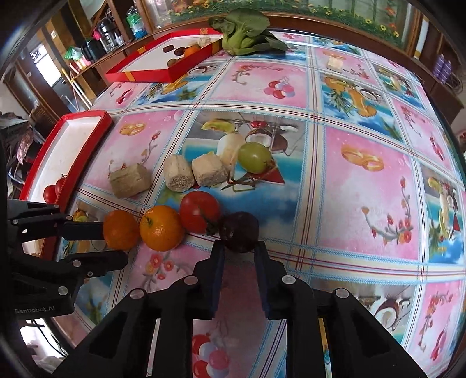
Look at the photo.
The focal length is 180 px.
Query: Turning the image 90 degrees clockwise, in which half would the tray @ (159, 74) land, bottom or top?
Result: top
Query: To get the orange @ (162, 231) out of the picture by the longest sideways route, do I slide it right or left?
Result: right
Query: If the frame were rotated by one half-turn, where would the green fruit @ (254, 156) sit relative to the orange @ (162, 231), right or left?
Result: left
Query: Measuring x from the photo's centre, increasing to the left, is the tray @ (159, 74)'s horizontal error negative or positive?
Result: positive
